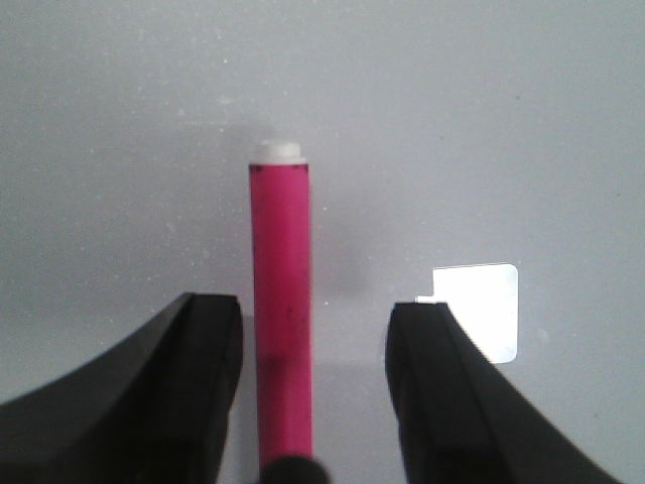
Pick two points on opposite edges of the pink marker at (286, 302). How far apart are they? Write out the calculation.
Physical size ≈ 1.4 cm
Opposite edges: (255, 304), (309, 302)
Size in the image = √((309 − 255)² + (304 − 302)²) = 54 px
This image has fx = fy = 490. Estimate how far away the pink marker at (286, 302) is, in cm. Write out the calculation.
Depth = focal length × physical size / size in the image = 490 × 1.4 / 54 = 12.7 cm
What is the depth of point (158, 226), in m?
0.137
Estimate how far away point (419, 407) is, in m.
0.081
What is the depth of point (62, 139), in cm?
13.2
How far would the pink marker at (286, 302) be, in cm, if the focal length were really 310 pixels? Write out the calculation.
Depth = focal length × physical size / size in the image = 310 × 1.4 / 54 = 8.0 cm
